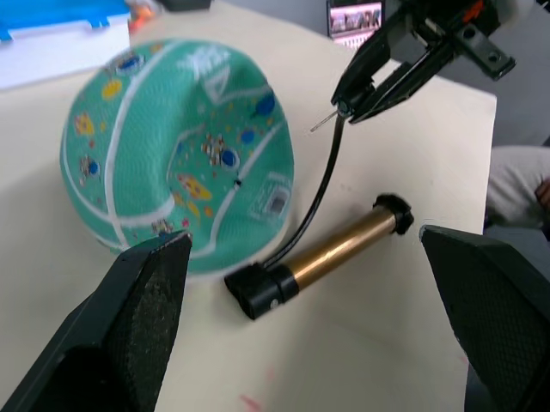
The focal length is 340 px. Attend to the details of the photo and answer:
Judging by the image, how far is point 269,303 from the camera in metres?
0.258

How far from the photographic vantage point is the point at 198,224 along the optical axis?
219 mm

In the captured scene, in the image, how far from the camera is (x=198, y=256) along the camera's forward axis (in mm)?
217

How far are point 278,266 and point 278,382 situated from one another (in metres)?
0.085

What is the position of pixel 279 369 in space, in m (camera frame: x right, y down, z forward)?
(0.004, 0.120, 0.246)

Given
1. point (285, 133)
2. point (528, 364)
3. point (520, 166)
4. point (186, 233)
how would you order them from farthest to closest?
point (520, 166), point (285, 133), point (186, 233), point (528, 364)

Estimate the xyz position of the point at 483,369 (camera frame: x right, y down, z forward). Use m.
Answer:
(0.045, 0.036, 0.073)

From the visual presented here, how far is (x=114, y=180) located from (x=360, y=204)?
0.271 meters

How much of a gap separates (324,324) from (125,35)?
1.593 feet

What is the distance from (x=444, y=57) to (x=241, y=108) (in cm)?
14.0

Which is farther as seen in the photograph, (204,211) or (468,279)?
(204,211)

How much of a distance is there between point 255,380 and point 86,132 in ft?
0.637

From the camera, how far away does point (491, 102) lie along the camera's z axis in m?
0.650

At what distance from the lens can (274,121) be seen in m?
0.271

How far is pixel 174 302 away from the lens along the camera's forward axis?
0.084 metres

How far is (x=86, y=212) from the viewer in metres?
0.187

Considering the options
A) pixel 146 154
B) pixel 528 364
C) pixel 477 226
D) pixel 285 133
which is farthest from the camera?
pixel 477 226

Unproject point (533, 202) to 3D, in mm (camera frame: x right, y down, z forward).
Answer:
(693, -6, 896)

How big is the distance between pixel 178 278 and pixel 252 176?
187 millimetres

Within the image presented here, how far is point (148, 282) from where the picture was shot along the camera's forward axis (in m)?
0.070

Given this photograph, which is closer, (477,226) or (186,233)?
(186,233)

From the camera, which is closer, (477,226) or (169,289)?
(169,289)

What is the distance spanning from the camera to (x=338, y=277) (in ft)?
1.016
